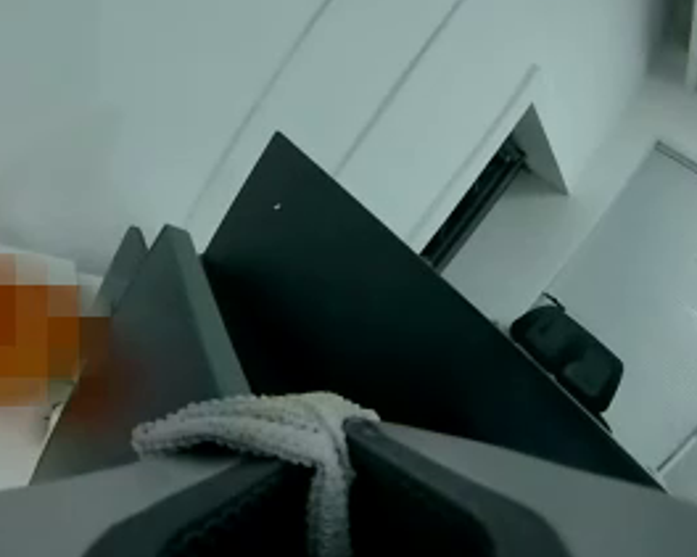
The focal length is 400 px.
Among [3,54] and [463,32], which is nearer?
[3,54]

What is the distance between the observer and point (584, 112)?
1688 millimetres

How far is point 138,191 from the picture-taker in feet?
2.423

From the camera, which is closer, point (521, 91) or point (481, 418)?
point (481, 418)

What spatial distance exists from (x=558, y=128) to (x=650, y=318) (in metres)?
1.218

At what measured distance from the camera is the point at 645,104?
6.525 feet

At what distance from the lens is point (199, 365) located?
0.136 metres

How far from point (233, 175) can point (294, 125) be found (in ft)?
0.588

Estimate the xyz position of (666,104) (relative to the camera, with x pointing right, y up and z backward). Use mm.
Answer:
(1952, 1000, -1916)

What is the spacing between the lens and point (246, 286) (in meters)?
0.522

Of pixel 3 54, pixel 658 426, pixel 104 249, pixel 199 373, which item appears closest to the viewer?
pixel 199 373

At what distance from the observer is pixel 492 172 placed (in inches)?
86.53

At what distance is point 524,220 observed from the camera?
238.9 centimetres

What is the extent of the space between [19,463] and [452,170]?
1361 mm

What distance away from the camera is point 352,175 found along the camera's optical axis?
1.067 meters

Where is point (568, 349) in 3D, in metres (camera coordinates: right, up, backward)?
(0.647, -0.220, -1.102)

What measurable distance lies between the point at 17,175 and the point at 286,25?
584 mm

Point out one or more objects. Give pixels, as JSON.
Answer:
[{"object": "cloth", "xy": [315, 539]}]
